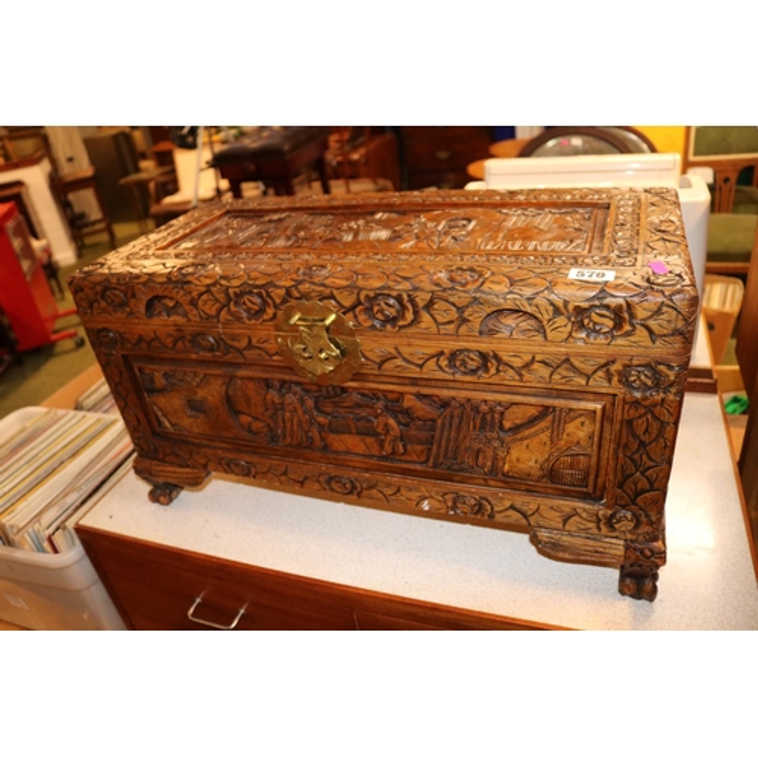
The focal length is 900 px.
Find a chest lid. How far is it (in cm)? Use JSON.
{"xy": [422, 266], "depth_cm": 96.1}
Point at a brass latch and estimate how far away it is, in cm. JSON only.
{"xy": [317, 341], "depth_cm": 98.9}
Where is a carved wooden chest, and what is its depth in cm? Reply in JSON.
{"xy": [417, 358], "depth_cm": 96.7}
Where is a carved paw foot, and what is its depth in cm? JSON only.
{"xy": [642, 569], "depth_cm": 98.0}
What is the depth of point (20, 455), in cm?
135.9
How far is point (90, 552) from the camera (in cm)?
125.0
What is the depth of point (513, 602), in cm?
101.6
